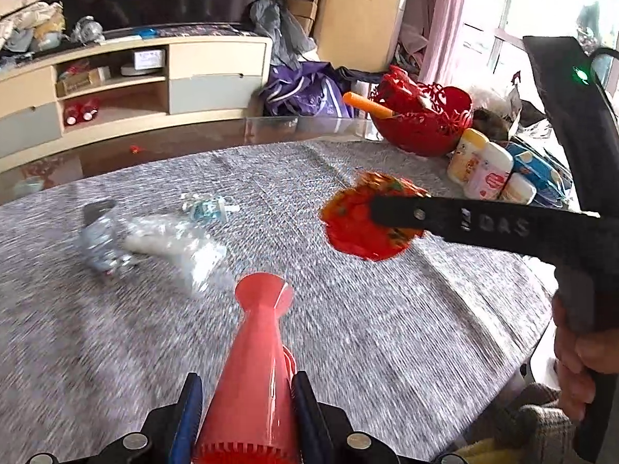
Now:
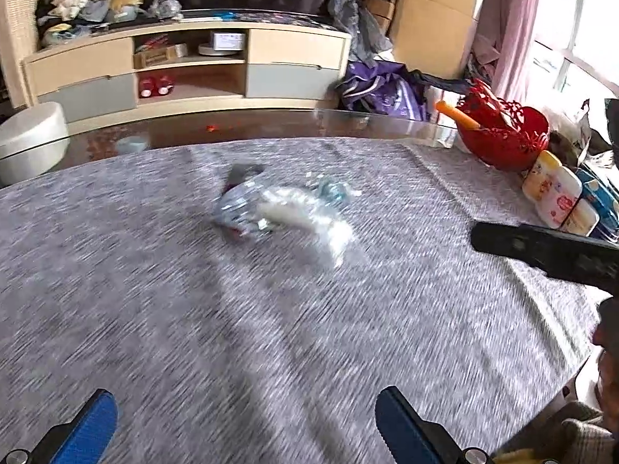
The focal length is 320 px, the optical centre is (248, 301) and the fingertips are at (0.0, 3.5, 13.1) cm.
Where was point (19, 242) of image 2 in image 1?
out of view
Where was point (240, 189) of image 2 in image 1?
[97, 226]
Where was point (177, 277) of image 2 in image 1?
[49, 325]
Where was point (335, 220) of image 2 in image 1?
[203, 243]
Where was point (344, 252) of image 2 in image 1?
[211, 277]
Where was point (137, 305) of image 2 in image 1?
[15, 357]
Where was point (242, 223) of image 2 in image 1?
[107, 261]
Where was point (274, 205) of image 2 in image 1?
[141, 236]
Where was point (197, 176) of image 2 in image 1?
[78, 214]
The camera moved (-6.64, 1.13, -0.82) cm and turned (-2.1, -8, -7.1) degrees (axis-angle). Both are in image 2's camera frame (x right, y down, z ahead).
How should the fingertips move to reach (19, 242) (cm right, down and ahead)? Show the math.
In image 1: out of view, so can't triangulate
Depth ≈ 24.5 cm
Right of the camera ≈ -21.9 cm
Down from the camera ≈ -5.6 cm
Offset = (right, down, depth) − fingertips = (-21.9, -5.6, 24.5) − (0.0, 3.5, 13.1) = (-21.9, -9.1, 11.4) cm
Between the fingers? no
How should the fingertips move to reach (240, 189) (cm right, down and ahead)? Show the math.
In image 1: (97, 226)
Lens distortion: too large to triangulate
Depth ≈ 22.5 cm
Right of the camera ≈ -0.6 cm
Down from the camera ≈ -8.2 cm
Offset = (right, down, depth) − fingertips = (-0.6, -8.2, 22.5) − (0.0, 3.5, 13.1) = (-0.6, -11.7, 9.4) cm
Between the fingers? no
